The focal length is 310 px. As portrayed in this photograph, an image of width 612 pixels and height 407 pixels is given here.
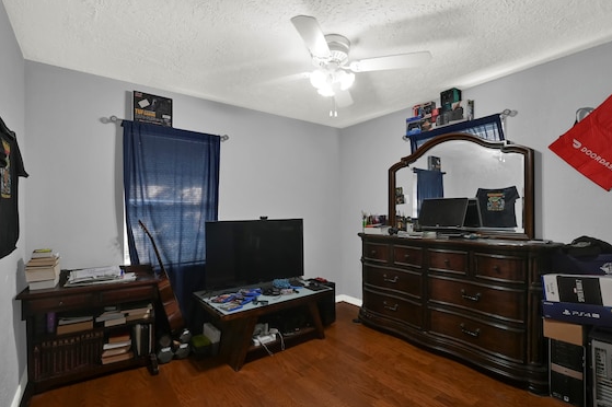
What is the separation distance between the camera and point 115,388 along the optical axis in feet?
7.07

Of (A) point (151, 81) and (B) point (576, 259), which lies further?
(A) point (151, 81)

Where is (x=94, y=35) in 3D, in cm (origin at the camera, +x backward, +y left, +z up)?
(-206, 141, 111)

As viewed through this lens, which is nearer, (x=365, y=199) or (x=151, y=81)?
(x=151, y=81)

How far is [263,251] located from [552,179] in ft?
8.21

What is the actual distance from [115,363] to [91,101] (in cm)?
213

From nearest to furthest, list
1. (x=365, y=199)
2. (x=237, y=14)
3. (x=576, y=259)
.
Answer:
1. (x=237, y=14)
2. (x=576, y=259)
3. (x=365, y=199)

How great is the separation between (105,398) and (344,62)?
2840 millimetres

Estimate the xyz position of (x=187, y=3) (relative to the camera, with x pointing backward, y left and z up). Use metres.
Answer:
(-1.77, 0.67, 1.12)

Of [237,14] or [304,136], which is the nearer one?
[237,14]

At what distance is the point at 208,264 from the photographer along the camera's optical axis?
278 centimetres

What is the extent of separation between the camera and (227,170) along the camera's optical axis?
3328mm

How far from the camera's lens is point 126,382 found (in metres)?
2.24

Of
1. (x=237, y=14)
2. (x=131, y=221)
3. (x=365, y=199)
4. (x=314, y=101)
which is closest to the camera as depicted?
(x=237, y=14)

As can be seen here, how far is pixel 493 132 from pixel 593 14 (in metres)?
1.04

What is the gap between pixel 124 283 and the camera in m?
2.32

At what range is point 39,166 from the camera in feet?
7.80

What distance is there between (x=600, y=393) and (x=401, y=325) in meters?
1.40

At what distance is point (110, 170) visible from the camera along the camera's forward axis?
8.78 feet

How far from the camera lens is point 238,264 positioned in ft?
9.60

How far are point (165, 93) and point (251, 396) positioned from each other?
269 cm

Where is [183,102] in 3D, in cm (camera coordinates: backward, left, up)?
(-306, 121, 99)

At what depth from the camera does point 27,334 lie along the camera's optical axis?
2.05m
